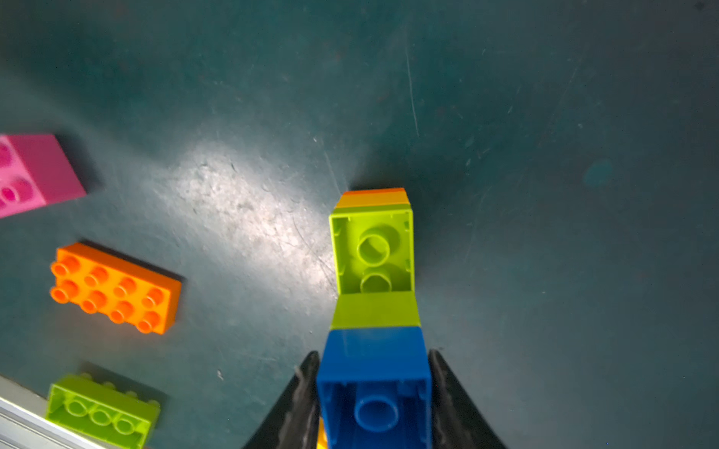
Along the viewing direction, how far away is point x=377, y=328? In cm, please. Looks like 8.4 cm.
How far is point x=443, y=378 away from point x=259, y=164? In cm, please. Around 12.6 cm.
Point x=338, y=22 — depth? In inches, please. I'd say 4.7 in.
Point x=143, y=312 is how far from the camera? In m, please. It's roughly 0.163 m from the lens.
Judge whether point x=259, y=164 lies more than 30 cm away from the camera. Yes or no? no
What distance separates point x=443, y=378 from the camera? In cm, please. About 7.1 cm.
